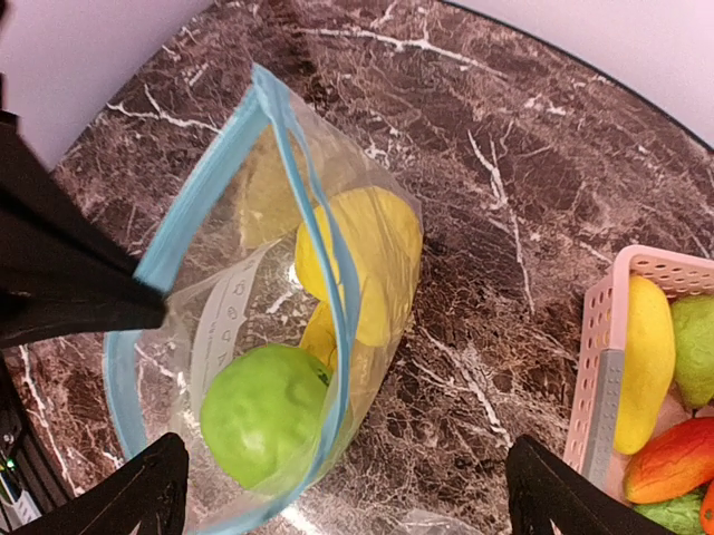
Q: How far is the fingertip position from the pink basket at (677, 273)? Report lengths in inches.
A: 9.7
Q: fingertips—the green fruit at (261, 409) distance? Report lengths in inches.
A: 3.0
Q: remaining TCP advance to the long yellow fruit at (648, 373)? Report lengths in inches.
A: 2.7
Q: Looking at the image, how far left or right of the fingertips is the long yellow fruit at (648, 373)? Report lengths in inches. Positive means left.
A: -7.1
